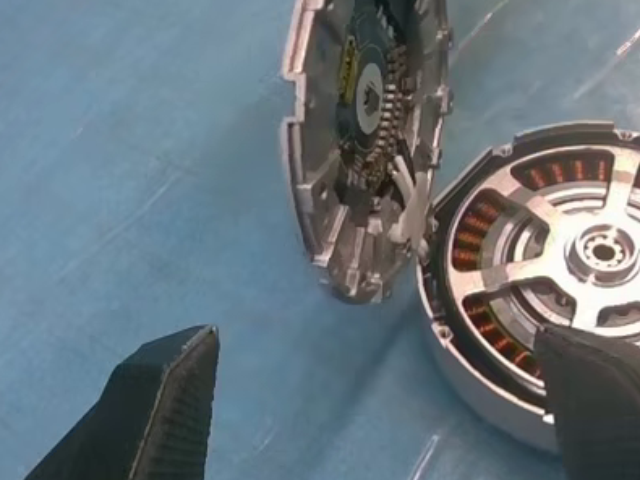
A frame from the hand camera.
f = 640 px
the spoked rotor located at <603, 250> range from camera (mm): 163
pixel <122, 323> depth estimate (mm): 223
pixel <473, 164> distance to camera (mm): 180
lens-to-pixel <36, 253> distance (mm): 251
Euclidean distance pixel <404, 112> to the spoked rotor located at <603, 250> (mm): 62
